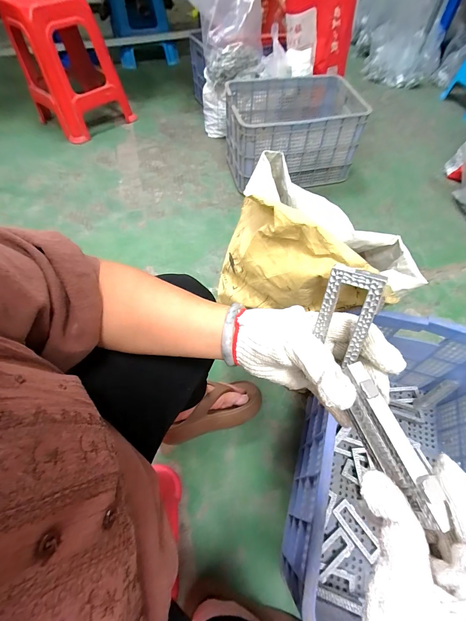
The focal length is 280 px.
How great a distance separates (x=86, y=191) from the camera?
4.193 ft

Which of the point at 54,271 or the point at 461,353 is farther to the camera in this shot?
the point at 461,353

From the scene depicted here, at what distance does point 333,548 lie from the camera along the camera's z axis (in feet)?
1.836

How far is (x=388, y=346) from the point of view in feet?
0.737

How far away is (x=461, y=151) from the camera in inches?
50.55

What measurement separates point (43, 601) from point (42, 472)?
0.195 ft

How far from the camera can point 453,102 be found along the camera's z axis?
1750mm

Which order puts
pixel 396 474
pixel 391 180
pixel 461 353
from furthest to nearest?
1. pixel 391 180
2. pixel 461 353
3. pixel 396 474

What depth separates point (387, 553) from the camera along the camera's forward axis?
169 mm

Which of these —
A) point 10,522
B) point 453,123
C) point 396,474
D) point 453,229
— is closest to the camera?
point 10,522

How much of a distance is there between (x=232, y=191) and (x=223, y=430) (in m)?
0.992

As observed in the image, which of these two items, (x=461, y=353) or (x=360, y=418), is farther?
(x=461, y=353)

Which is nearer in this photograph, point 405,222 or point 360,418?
point 360,418

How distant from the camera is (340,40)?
51.84 inches

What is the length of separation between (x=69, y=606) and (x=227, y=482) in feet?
1.857

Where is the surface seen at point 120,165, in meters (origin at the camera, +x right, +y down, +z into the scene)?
(-0.527, -0.680, 1.388)

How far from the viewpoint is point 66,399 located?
202 millimetres

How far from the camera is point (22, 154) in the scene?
55.35 inches

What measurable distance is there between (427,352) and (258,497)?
50.8 cm

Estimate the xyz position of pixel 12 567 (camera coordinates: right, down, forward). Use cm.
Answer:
(-10.9, 12.8, 13.8)

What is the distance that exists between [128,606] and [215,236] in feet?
3.452

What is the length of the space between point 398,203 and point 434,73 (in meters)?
1.418

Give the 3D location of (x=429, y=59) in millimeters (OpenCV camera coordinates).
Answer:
(1295, -1641, 1872)
